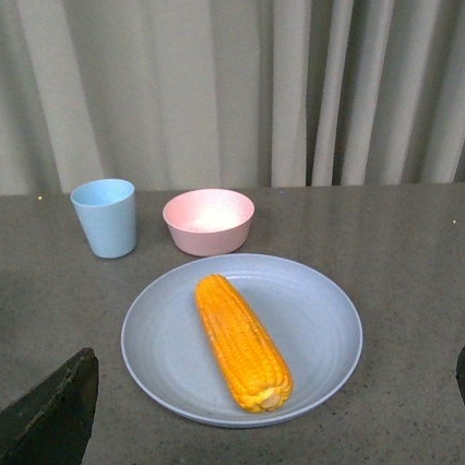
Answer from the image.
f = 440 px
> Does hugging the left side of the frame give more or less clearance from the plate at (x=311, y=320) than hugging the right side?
more
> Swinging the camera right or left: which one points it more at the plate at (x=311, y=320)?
right
